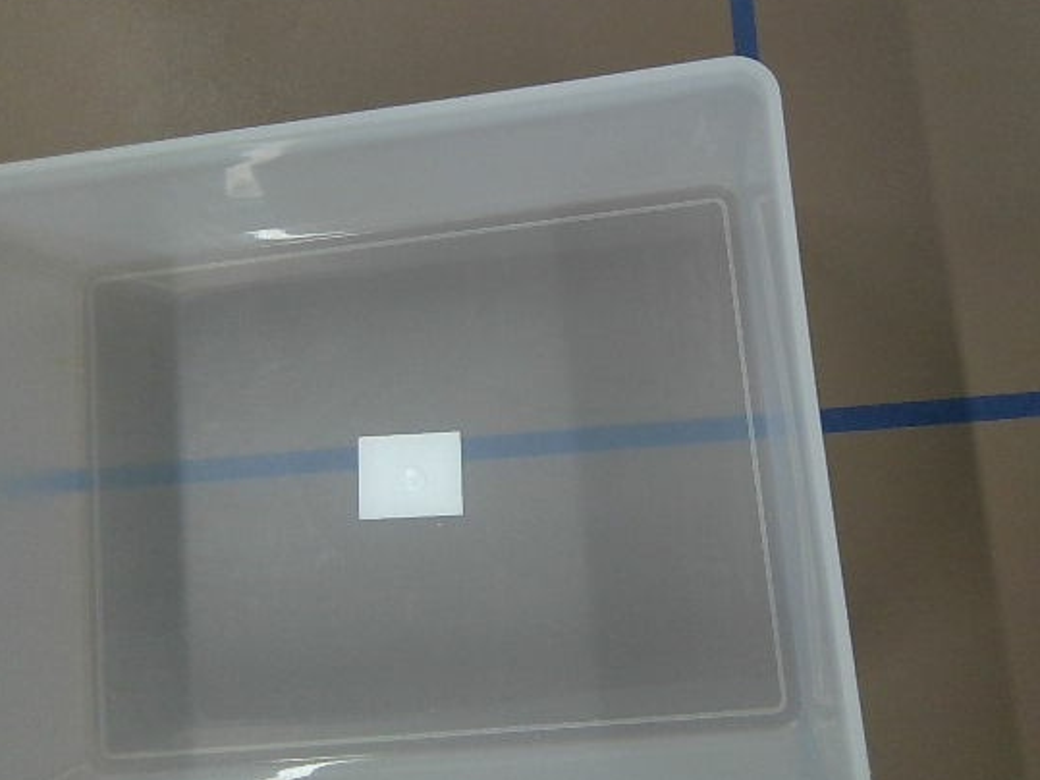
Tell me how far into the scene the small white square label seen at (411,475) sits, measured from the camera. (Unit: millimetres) approximately 383 millimetres
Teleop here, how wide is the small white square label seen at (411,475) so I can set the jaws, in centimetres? approximately 4.6 centimetres
